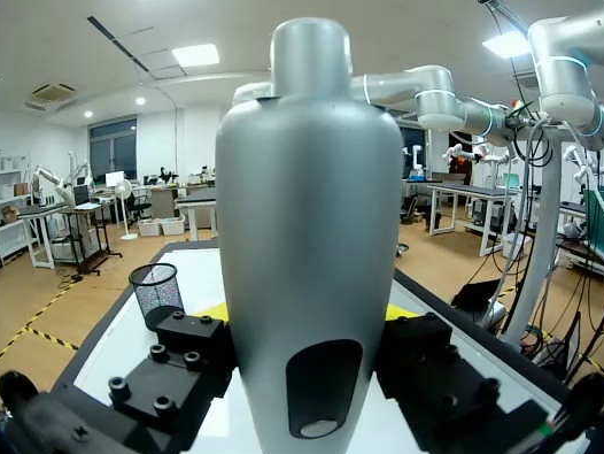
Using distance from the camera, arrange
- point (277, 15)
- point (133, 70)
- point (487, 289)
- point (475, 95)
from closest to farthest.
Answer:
1. point (487, 289)
2. point (277, 15)
3. point (133, 70)
4. point (475, 95)

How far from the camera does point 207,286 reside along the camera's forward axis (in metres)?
0.498

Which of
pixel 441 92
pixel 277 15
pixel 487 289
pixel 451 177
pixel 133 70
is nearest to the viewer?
pixel 441 92

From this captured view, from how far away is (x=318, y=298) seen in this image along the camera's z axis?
0.062m

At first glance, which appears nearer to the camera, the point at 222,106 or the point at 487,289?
the point at 487,289

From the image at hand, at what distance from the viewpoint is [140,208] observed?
13.045 feet

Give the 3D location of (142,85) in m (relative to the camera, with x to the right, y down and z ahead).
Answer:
(-2.686, -2.293, 2.890)

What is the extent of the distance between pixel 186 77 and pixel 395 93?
12.597ft

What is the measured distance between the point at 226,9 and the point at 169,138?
3.891 meters

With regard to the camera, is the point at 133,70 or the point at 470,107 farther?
the point at 133,70

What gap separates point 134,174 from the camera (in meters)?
4.677

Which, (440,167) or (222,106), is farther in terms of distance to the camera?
(440,167)

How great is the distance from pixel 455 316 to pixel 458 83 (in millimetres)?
4796

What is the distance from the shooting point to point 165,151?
474.3 centimetres

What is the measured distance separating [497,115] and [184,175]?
5.579 m

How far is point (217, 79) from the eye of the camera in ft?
10.908

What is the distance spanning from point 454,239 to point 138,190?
601.3 centimetres

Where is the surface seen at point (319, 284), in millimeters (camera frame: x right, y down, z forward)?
(5, 15, 62)

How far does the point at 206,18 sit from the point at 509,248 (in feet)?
13.927

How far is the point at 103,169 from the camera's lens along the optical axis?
4.432 meters

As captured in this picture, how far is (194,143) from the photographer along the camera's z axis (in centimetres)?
468.9

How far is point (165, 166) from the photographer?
4.822 meters

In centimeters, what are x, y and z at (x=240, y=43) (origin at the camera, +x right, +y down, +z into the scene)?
(-79.3, -228.5, 233.5)
